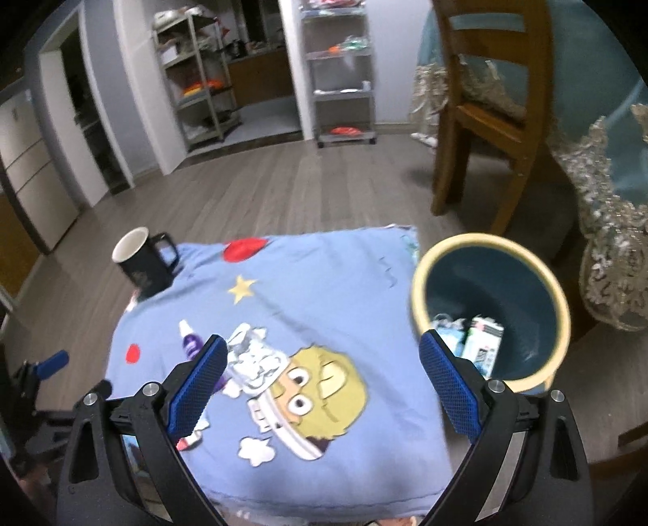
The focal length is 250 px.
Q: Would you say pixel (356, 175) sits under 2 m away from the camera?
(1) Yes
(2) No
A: (1)
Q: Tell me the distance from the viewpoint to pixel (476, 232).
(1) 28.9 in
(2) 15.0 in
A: (1)
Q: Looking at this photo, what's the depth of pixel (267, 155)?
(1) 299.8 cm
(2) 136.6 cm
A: (2)
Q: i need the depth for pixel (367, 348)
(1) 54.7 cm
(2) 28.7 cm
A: (2)
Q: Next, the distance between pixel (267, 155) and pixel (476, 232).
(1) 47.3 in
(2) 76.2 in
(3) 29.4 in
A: (1)
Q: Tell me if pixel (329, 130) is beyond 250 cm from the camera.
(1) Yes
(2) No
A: (2)
